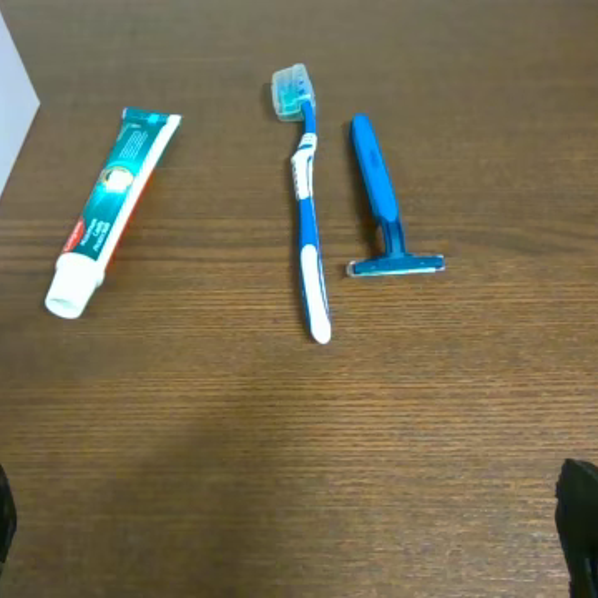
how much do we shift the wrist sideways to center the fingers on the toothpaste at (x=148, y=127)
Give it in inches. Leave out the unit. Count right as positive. -2.8
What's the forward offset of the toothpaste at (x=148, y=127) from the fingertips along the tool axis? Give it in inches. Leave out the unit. 9.8
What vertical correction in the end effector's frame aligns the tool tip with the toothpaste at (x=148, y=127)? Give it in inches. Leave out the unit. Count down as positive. -1.2
